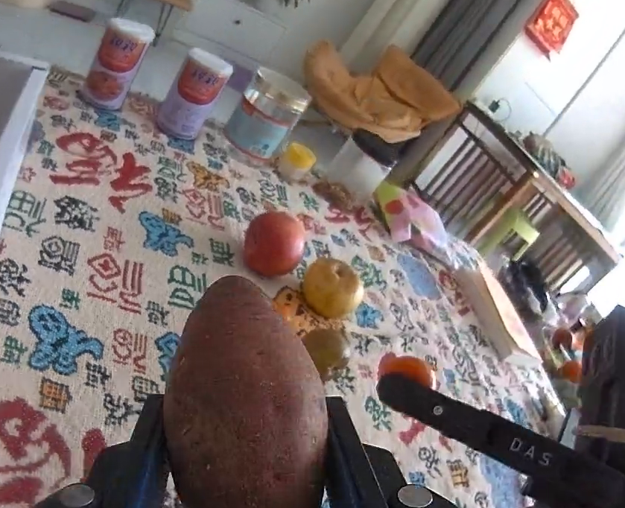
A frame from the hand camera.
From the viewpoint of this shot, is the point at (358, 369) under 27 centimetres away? No
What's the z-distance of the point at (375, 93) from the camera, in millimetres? 2490
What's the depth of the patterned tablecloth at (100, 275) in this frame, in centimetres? 36.5
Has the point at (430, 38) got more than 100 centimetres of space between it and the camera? Yes
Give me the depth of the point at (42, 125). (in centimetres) 45.8
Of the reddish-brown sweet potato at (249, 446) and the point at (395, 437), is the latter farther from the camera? Yes
